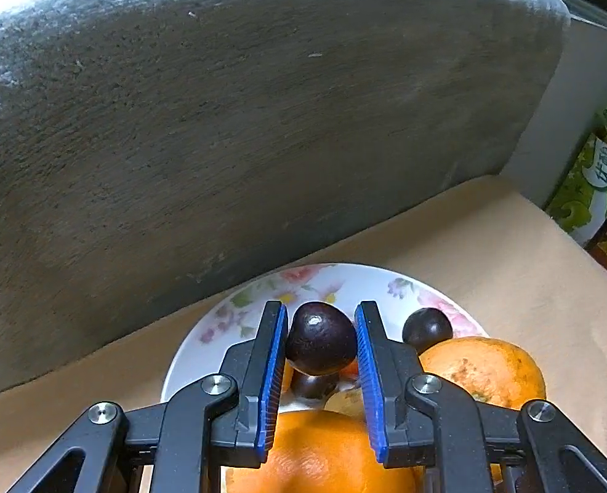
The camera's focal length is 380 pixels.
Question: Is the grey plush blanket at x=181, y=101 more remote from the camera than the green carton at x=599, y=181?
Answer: No.

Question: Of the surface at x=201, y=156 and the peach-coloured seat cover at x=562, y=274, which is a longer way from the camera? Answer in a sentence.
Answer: Between the surface at x=201, y=156 and the peach-coloured seat cover at x=562, y=274, the object deeper in the scene is the peach-coloured seat cover at x=562, y=274.

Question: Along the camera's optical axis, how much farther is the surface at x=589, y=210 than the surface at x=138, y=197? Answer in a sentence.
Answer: The front-to-back separation from the surface at x=138, y=197 back to the surface at x=589, y=210 is 41.4 cm.

